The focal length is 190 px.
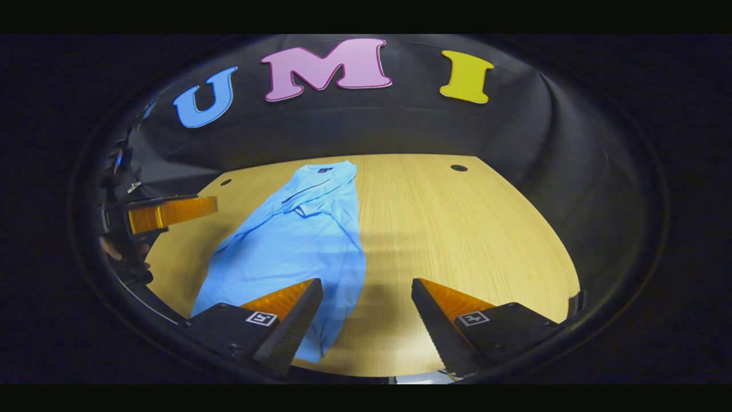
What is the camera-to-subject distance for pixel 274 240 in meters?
0.319

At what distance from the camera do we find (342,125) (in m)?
0.558

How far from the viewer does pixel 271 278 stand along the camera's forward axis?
24.5 centimetres

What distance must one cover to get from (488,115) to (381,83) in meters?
0.417

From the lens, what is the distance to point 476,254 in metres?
0.269

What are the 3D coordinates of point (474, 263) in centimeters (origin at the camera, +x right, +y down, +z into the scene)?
(17.8, 9.9, 25.4)

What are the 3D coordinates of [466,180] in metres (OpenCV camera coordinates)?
(0.300, -0.103, 0.488)

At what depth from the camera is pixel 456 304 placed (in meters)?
0.091

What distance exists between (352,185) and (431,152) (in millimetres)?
389

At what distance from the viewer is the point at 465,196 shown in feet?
1.380

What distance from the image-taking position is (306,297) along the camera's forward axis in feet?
0.355

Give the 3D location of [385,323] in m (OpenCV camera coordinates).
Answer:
(0.023, 0.162, 0.189)

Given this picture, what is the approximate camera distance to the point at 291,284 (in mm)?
238

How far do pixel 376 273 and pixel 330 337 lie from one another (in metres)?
0.126

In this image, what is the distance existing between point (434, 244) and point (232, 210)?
0.535 metres

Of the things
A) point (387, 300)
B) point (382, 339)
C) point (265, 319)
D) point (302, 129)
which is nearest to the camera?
point (265, 319)

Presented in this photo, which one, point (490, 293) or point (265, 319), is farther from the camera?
point (490, 293)

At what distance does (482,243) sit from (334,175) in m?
0.430

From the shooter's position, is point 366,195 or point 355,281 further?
point 366,195

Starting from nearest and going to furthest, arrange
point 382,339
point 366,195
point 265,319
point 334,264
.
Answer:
1. point 265,319
2. point 382,339
3. point 334,264
4. point 366,195

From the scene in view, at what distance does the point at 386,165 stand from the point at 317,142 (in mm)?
274

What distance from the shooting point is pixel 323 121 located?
0.538 meters
